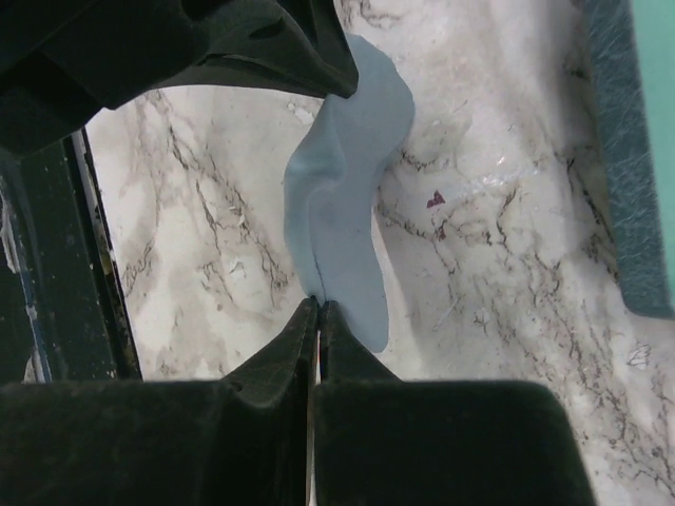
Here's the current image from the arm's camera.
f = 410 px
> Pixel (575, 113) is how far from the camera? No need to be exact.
Approx. 19 centimeters.
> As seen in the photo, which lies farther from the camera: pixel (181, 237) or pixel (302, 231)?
Pixel (181, 237).
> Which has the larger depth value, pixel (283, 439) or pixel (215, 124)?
Pixel (215, 124).
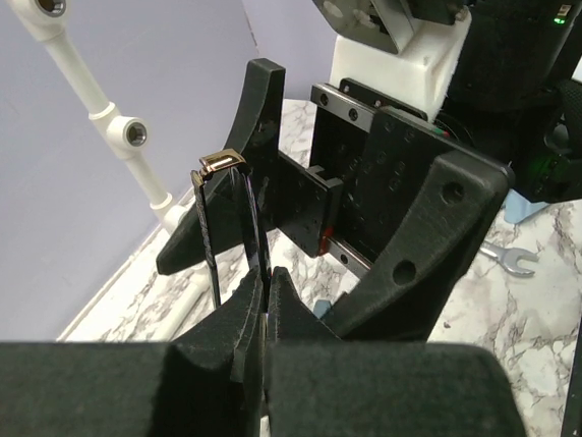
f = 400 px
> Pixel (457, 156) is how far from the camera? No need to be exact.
Approx. 13 centimeters.
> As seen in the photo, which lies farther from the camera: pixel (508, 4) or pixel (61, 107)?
Pixel (61, 107).
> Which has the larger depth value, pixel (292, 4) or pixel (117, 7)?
Pixel (292, 4).
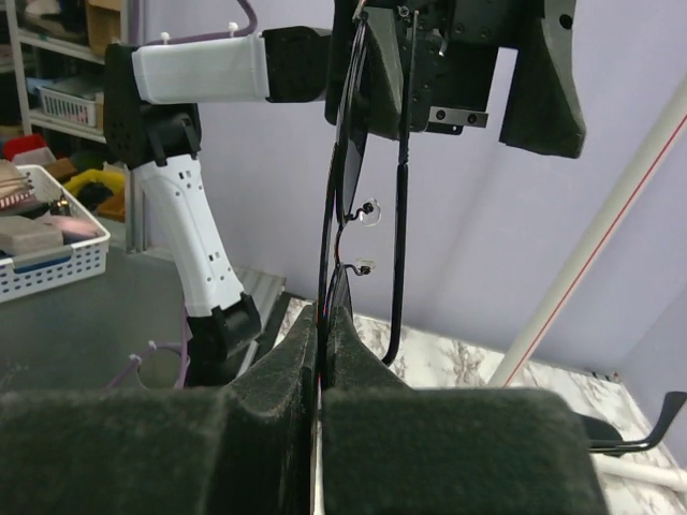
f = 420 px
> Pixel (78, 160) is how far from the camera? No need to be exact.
Approx. 227 centimeters.
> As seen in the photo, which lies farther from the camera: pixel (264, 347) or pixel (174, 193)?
Pixel (264, 347).
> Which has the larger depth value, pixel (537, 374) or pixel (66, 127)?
Pixel (66, 127).
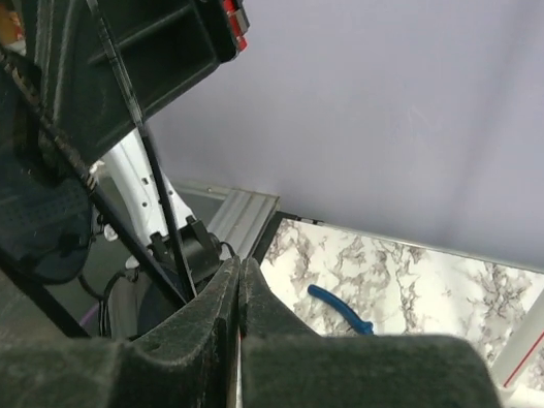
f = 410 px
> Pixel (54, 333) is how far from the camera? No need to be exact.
Approx. 52 centimeters.
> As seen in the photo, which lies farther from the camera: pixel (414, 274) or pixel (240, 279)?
Pixel (414, 274).
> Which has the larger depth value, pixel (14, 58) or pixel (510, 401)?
Pixel (510, 401).
